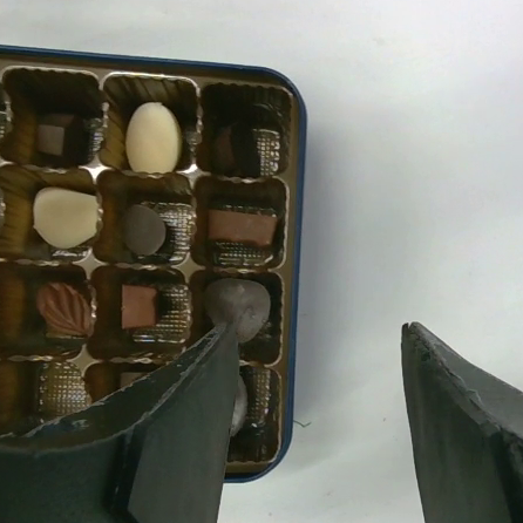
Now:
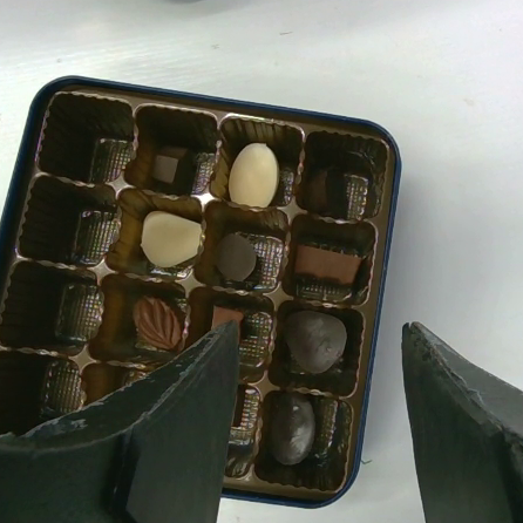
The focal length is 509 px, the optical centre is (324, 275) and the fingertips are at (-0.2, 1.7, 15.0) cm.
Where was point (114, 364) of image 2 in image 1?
[17, 359]
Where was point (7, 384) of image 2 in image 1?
out of view
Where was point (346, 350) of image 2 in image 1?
[272, 315]
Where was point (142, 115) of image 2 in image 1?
[11, 80]
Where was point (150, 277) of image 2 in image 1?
[47, 261]
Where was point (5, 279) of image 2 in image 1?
out of view
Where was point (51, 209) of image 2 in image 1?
out of view
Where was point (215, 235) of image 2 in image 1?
[115, 207]
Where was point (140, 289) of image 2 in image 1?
[41, 274]
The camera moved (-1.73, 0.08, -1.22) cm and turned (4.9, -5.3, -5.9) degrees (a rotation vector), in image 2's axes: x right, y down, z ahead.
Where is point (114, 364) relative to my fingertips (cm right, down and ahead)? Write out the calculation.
Match in image 1: (17, 359)
Lens distortion: small
With the camera's turn undone = (17, 359) rotated by (-4.9, 5.3, 5.9) degrees = (65, 370)
Parallax in x = 65 - 114 = -49 px
Pixels from centre = 65 - 324 = -259 px
Depth = (focal length · move right - pixels from centre · move ahead) / parallax = (509 · (-1.73) - (-259) · (-1.22)) / (-49) = (-880.57 - 315.98) / (-49) = -1196.55 / (-49) = 24.4 cm
Right of the camera = (x - centre x) · depth / focal length = (114 - 324) · 24.4 / 509 = -10.1 cm
Down from the camera = (y - centre y) · depth / focal length = (364 - 275) · 24.4 / 509 = 4.3 cm
From the fingertips = (right, down, depth) - fingertips = (-10.1, 4.3, 24.4) - (-0.2, 1.7, 15.0) = (-9.9, 2.6, 9.4) cm
Between the fingers? no
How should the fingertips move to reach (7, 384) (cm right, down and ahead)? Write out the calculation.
Match in image 1: out of view, so can't triangulate
Depth by eye ≈ 24.3 cm
Right of the camera ≈ -15.3 cm
Down from the camera ≈ 5.3 cm
From the fingertips = (right, down, depth) - fingertips = (-15.3, 5.3, 24.3) - (-0.2, 1.7, 15.0) = (-15.1, 3.6, 9.3) cm
Between the fingers? no
